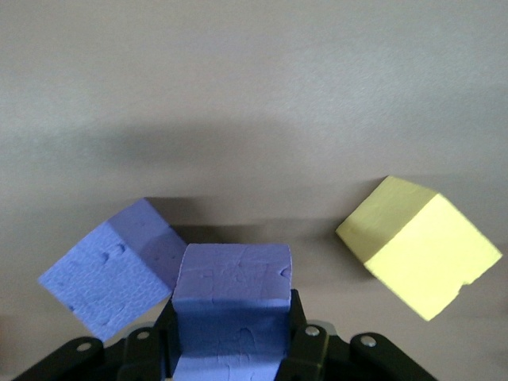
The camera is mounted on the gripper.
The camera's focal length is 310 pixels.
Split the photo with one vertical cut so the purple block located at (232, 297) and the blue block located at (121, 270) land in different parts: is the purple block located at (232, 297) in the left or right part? Right.
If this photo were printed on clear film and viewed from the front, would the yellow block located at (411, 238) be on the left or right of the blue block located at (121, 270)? Right.
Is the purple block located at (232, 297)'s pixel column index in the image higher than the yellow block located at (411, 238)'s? No.
